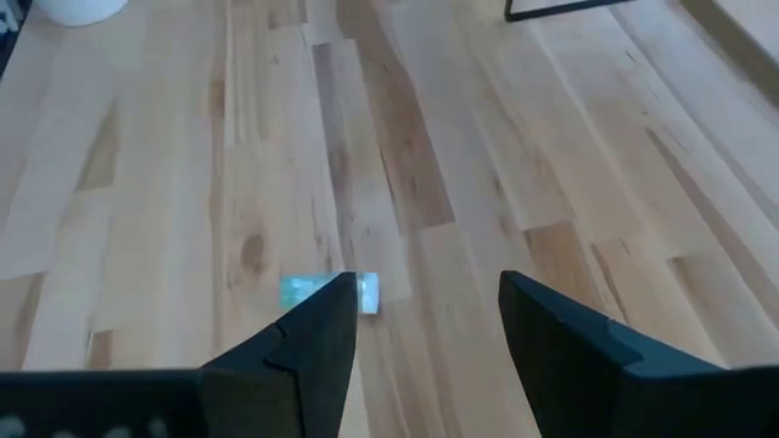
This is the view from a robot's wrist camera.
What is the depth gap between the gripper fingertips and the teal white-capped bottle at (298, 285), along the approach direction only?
135 mm

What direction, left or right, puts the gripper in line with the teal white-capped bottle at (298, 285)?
left

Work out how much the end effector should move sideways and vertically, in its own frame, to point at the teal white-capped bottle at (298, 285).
left: 77 mm / down: 77 mm

